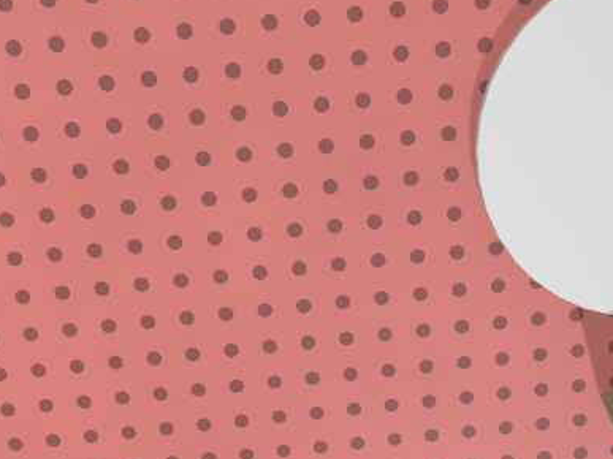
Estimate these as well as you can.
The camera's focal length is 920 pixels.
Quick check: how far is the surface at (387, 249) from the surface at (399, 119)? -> 3.2 centimeters
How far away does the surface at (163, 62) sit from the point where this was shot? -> 22.0 centimeters
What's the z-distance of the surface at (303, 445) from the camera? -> 24.1 centimeters
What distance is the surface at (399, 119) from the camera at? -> 22.1 centimeters
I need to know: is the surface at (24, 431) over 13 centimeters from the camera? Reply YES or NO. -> YES
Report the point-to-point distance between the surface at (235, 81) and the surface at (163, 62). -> 1.7 centimeters
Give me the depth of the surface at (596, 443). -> 24.0 centimeters
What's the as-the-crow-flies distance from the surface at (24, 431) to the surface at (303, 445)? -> 7.3 centimeters
